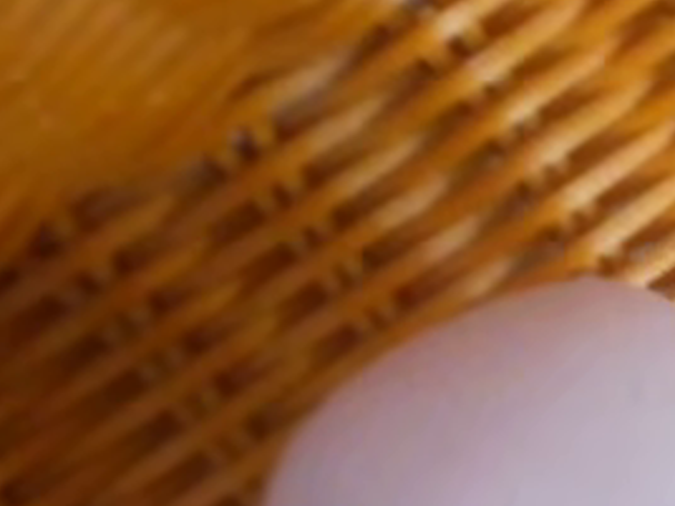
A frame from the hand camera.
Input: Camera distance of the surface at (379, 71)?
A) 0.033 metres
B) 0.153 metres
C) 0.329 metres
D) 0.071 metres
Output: B)
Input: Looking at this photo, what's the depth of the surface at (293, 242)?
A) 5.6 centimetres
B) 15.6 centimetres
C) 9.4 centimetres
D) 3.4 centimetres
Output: B)
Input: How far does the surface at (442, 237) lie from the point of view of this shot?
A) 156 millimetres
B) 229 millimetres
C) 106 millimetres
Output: A)
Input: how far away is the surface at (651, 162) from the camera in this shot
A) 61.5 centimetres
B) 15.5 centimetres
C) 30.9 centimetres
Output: B)
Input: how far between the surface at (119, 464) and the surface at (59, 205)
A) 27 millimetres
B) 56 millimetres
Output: A)
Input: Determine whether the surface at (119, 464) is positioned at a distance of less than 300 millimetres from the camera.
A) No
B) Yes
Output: B)
